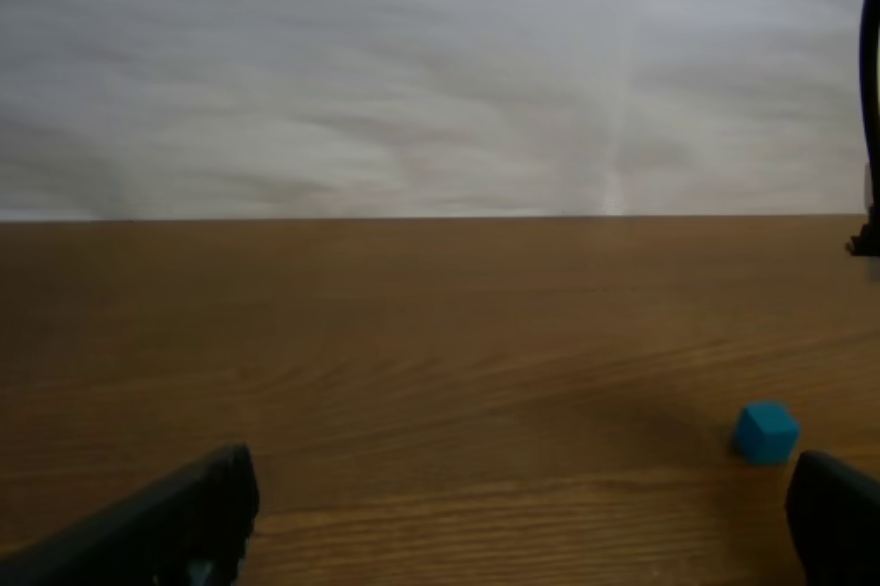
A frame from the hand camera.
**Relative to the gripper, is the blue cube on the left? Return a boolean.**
false

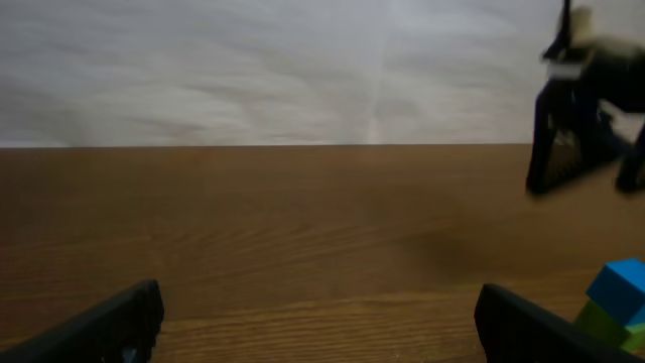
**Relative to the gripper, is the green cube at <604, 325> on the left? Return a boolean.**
false

